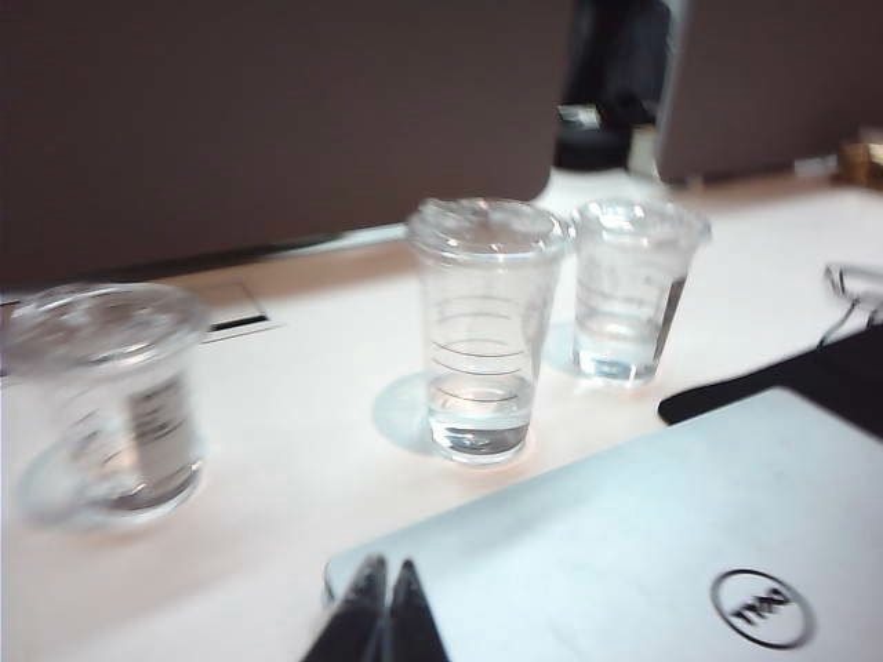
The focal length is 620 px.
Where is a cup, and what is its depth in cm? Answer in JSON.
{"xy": [489, 254], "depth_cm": 32.2}
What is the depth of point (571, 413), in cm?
45.3
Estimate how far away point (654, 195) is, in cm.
99.6
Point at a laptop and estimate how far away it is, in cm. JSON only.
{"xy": [719, 537], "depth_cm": 31.5}
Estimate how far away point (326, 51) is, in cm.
61.1
